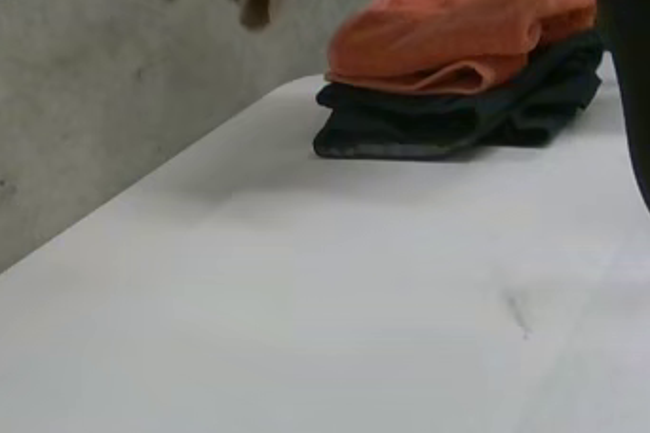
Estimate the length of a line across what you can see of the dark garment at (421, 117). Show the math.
Real size ≈ 25.2 cm
Edge pixels: (316, 139), (599, 81)
Size in the image = √((599 − 316)² + (139 − 81)²) = 289 px
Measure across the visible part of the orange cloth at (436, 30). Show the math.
Real size ≈ 20.1 cm
Edge pixels: (343, 26), (567, 36)
Size in the image = √((567 − 343)² + (36 − 26)²) = 224 px
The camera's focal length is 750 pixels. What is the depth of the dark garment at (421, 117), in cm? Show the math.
Depth = focal length × real size ÷ size in the image = 750 × 25.2 ÷ 289 = 65.4 cm
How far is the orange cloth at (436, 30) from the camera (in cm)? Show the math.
Depth = focal length × real size ÷ size in the image = 750 × 20.1 ÷ 224 = 67.3 cm
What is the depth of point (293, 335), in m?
0.474
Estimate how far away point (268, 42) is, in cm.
100.9
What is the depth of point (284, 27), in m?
1.031
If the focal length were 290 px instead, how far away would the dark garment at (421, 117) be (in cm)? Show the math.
Depth = focal length × real size ÷ size in the image = 290 × 25.2 ÷ 289 = 25.3 cm
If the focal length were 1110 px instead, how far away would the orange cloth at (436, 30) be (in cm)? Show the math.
Depth = focal length × real size ÷ size in the image = 1110 × 20.1 ÷ 224 = 99.6 cm
